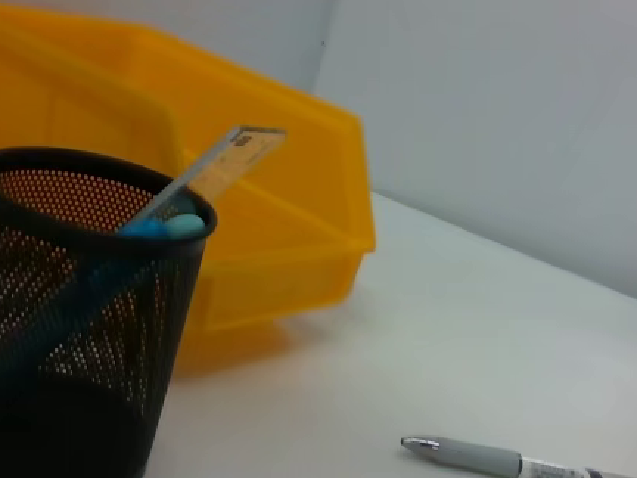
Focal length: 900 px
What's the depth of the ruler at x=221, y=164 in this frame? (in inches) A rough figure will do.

11 inches from the camera.

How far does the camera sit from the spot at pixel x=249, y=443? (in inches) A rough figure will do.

Depth: 15 inches.

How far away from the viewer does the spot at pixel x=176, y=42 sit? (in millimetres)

560 millimetres.

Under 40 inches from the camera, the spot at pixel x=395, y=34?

Yep.

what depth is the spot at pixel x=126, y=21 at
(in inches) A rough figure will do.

Somewhere near 22 inches.

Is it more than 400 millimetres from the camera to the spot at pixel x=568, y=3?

Yep.

